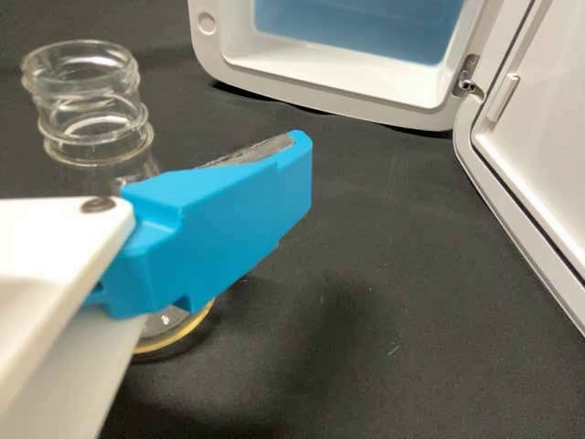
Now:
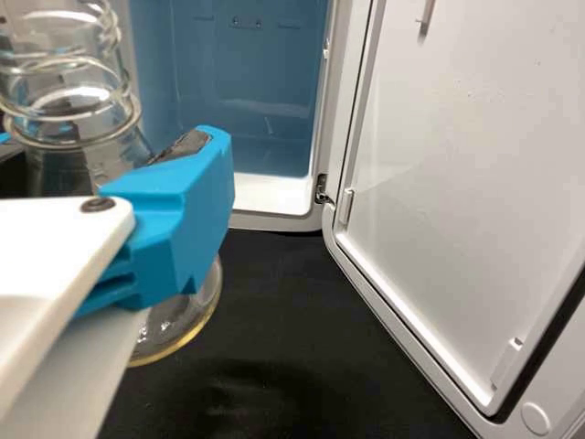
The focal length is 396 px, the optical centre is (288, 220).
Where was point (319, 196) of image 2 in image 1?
[462, 83]
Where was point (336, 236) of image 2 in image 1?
[476, 137]
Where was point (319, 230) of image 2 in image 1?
[449, 131]
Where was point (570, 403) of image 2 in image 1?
out of view
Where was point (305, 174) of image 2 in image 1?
[438, 61]
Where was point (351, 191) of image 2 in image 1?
[516, 77]
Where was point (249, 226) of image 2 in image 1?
[363, 115]
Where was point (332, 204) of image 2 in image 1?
[479, 95]
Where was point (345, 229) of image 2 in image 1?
[490, 129]
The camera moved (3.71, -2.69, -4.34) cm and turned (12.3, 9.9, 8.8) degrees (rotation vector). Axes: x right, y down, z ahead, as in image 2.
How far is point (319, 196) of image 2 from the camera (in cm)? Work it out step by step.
Same point in image 1: (462, 83)
Lens distortion: small
Corrected for the turn = (462, 83) rotated by (-12.3, -9.9, -8.8) degrees = (365, 160)
Shift in x = 365 - 319 = 46 px
Pixels from centre = 365 - 288 = 77 px
Depth = (focal length * move right - pixels from centre * move ahead) / shift = (396 * 3.71 - 77 * (-4.34)) / 46 = (1469.16 - (-334.18)) / 46 = 1803.34 / 46 = 39.2 cm
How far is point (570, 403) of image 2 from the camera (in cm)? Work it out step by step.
Same point in image 1: out of view, so can't triangulate
Estimated depth: about 19.2 cm
